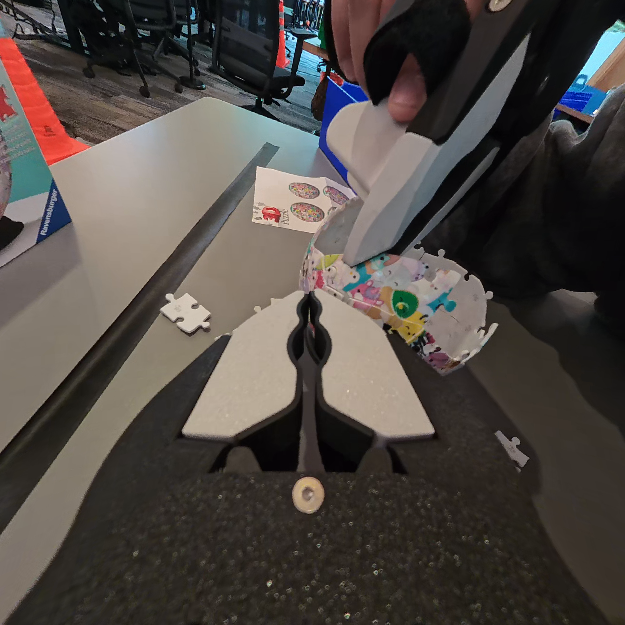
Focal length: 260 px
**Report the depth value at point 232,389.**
2.9 inches

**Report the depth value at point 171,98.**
85.3 inches

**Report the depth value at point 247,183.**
13.9 inches

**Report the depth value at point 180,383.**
3.0 inches

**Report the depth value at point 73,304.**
7.2 inches

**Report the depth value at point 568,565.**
6.5 inches

